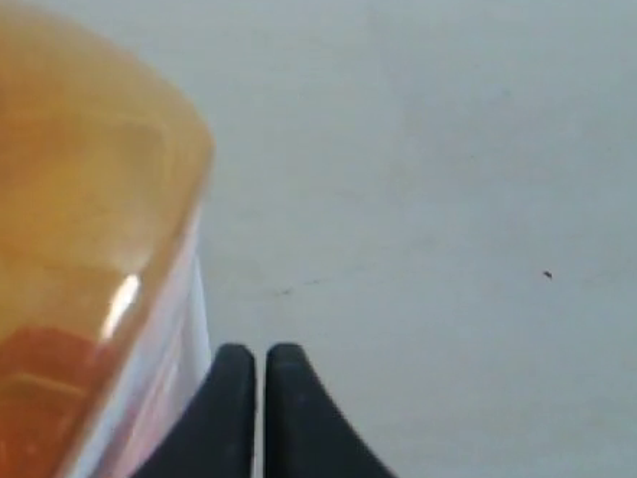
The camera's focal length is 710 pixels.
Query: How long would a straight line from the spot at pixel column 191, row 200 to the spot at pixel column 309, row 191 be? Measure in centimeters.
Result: Best guess: 5.7cm.
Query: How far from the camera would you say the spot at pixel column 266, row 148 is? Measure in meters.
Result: About 0.350m from the camera.
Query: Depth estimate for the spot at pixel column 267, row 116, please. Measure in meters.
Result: The camera is 0.361m from the spot at pixel column 267, row 116.
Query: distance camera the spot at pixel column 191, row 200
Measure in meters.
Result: The spot at pixel column 191, row 200 sits about 0.324m away.
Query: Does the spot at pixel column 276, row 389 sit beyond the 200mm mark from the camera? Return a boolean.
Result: False
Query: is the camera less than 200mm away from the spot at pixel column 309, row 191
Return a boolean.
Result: False
